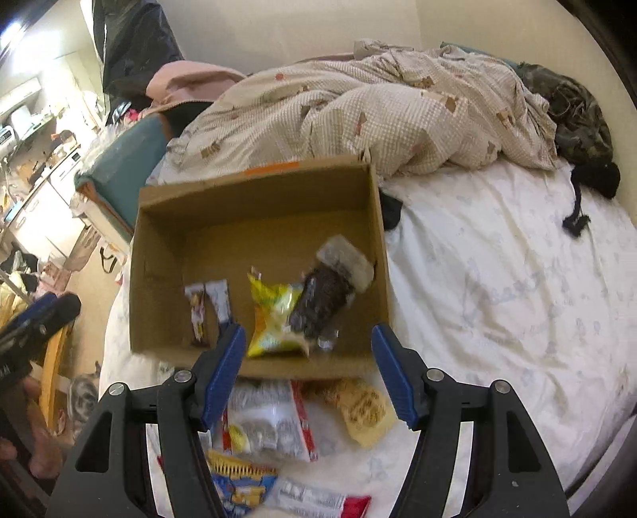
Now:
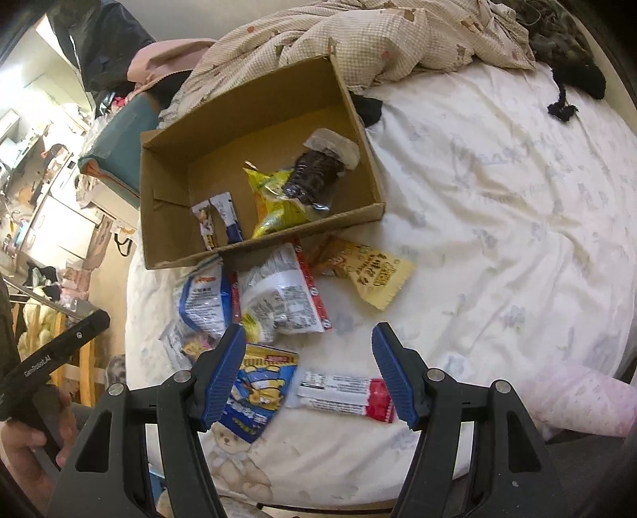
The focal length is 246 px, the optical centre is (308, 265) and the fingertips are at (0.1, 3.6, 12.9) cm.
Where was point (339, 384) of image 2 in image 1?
[316, 498]
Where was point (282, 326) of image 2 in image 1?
[270, 450]
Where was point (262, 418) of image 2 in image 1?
[241, 511]
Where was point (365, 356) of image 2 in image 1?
[343, 478]
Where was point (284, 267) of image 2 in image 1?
[278, 398]
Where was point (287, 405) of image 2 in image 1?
[265, 504]
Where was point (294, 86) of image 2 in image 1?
[320, 188]
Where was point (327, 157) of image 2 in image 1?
[339, 278]
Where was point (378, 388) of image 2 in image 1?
[351, 505]
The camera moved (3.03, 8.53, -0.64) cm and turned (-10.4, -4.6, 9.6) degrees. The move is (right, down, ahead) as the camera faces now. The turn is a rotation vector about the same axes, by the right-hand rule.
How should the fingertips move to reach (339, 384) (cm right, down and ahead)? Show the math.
Same point in image 1: (316, 498)
Lens distortion: too large to triangulate
Depth ≈ 20.4 cm
Right of the camera ≈ 2.8 cm
Down from the camera ≈ 10.8 cm
From the fingertips = (right, down, depth) − fingertips = (2.8, 10.8, 20.4) − (0.1, 3.6, 12.9) = (2.7, 7.2, 7.5) cm
Would the fingertips close on that exact spot? no
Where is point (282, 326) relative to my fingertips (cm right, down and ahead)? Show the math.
Same point in image 1: (270, 450)
Lens distortion: too large to triangulate
Depth ≈ 21.7 cm
Right of the camera ≈ -2.4 cm
Down from the camera ≈ 5.6 cm
From the fingertips = (right, down, depth) − fingertips = (-2.4, 5.6, 21.7) − (0.1, 3.6, 12.9) = (-2.5, 2.0, 8.8) cm
Would the fingertips close on that exact spot? no
